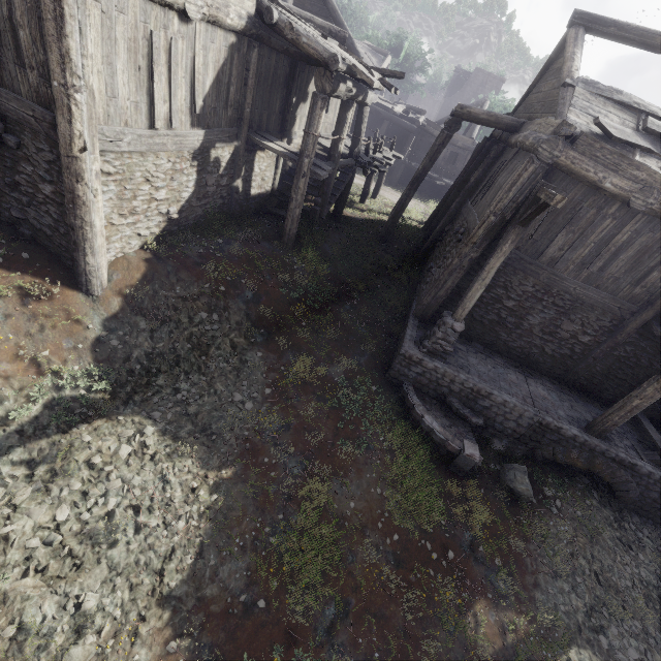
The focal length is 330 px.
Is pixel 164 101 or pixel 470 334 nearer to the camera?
pixel 164 101

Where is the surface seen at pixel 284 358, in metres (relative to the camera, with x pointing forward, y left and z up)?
(9.05, 1.26, -0.78)

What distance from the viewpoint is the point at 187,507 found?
607 cm

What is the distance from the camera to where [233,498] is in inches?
253

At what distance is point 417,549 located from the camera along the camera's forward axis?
686cm

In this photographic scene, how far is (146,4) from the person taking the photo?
5816 mm

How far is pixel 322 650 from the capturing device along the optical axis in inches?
211

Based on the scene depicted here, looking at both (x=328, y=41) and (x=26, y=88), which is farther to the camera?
(x=328, y=41)

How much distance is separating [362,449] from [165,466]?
426 centimetres

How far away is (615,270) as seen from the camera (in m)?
8.88

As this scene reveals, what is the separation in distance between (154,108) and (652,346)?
14066 millimetres

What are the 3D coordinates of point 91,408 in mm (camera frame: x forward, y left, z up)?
(6594, 4770, -1556)

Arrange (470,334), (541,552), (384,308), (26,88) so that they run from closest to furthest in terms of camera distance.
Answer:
(26,88) → (541,552) → (470,334) → (384,308)

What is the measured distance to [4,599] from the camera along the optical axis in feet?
15.1

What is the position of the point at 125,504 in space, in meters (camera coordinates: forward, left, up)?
(5.82, 3.61, -3.06)

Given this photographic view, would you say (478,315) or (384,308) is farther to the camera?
(384,308)

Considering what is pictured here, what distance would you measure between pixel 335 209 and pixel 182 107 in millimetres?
7878

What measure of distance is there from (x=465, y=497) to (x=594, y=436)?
4139 mm

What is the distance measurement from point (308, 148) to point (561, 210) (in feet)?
22.6

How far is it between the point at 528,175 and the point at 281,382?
8019mm

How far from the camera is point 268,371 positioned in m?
8.62

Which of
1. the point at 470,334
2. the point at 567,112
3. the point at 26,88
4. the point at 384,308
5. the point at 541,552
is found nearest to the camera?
the point at 26,88

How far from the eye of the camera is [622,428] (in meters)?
9.85
